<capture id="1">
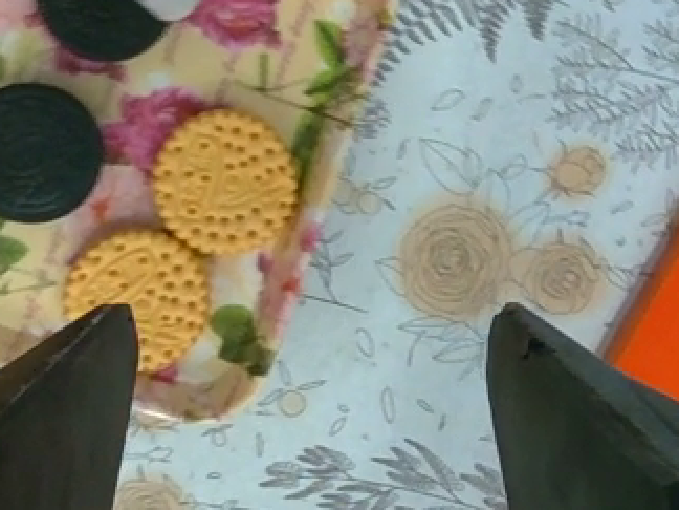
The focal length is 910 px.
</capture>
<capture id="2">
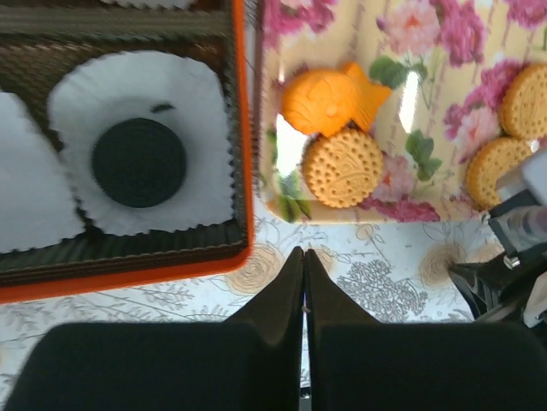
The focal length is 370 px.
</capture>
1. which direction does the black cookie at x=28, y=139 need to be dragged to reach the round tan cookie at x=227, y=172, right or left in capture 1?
Right.
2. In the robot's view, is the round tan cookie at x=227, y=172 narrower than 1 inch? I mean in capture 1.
No.
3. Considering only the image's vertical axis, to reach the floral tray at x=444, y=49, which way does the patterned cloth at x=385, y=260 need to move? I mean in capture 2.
Up.
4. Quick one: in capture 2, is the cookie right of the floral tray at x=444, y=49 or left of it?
Left.
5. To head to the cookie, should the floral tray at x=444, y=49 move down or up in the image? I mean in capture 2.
Down.
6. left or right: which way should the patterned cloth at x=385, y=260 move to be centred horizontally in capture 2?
Left.
